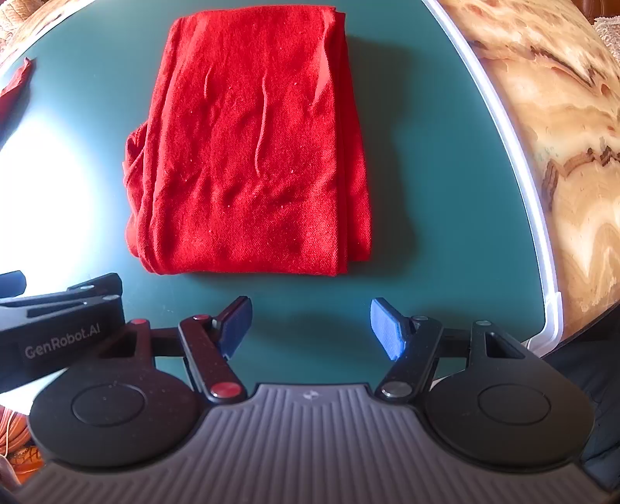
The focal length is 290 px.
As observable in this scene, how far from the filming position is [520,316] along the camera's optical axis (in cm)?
17.5

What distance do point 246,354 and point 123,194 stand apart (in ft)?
0.503

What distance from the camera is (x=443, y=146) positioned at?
18.8 cm

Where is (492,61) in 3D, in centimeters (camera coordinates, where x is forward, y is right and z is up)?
(21.0, 18.8, 18.8)

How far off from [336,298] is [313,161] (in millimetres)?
85

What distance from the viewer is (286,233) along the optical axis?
0.523 feet

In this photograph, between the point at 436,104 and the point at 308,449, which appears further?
the point at 436,104

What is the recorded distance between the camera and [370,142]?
0.612ft

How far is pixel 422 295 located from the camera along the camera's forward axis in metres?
0.177

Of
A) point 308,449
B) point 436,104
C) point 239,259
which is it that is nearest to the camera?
point 308,449

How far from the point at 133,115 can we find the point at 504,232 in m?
0.322

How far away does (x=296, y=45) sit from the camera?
0.172 metres

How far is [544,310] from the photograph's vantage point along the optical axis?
0.175 metres

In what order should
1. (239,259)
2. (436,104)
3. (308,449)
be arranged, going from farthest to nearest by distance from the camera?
(436,104), (239,259), (308,449)

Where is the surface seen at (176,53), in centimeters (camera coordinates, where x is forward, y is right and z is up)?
(16.6, -10.3, 14.4)

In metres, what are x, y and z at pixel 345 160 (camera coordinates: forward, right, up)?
(0.171, 0.021, 0.050)

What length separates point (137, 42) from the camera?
216mm

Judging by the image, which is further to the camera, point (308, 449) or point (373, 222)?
point (373, 222)

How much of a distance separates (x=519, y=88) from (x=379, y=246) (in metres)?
0.238

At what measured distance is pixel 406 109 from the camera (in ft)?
0.626

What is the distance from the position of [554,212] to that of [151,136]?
1.080 feet

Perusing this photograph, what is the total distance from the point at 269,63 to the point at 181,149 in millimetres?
85

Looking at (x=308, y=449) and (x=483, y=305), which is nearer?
(x=308, y=449)
